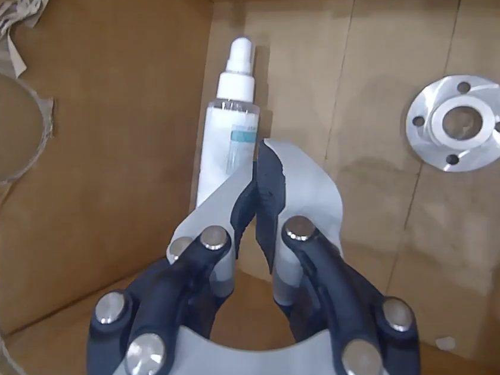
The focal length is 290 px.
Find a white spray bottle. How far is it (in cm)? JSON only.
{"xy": [231, 121], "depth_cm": 19.5}
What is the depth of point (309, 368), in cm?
6.1
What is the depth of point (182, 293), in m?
0.072
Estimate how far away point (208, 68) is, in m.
0.236
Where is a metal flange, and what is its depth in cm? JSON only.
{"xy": [460, 121], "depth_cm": 16.1}
